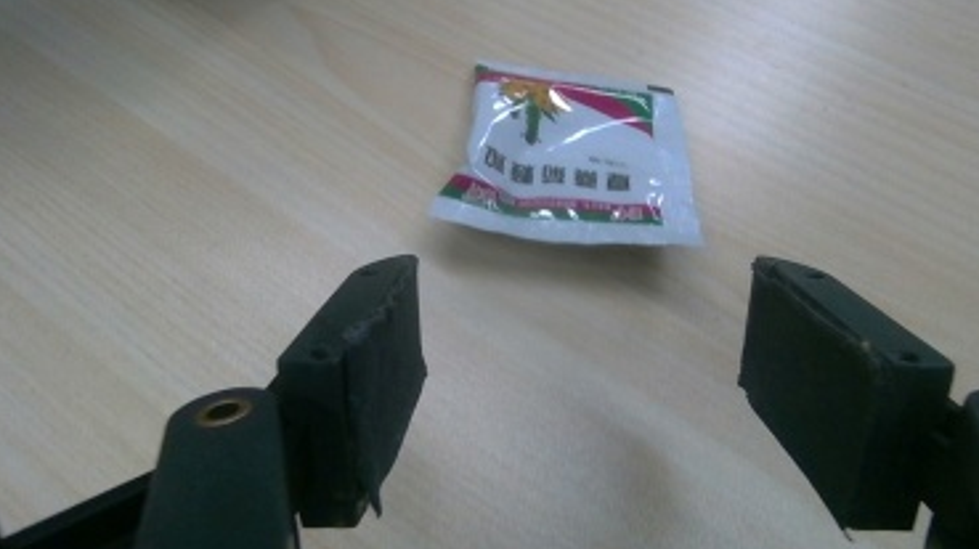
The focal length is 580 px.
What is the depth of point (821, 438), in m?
0.077
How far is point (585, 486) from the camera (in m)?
0.129
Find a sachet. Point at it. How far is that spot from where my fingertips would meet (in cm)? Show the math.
Where the fingertips would meet: at (574, 298), depth ≈ 11.2 cm
Sachet: at (571, 160), depth ≈ 16.6 cm
Ahead = object depth - fingertip depth = 16.6 - 11.2 = 5.4 cm
Right of the fingertips ≈ 0.4 cm
Down from the fingertips ≈ -3.6 cm
Total distance = √(ahead² + right² + down²) = √(5.4² + 0.4² + (-3.6)²) = 6.5 cm
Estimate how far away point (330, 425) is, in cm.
6.8
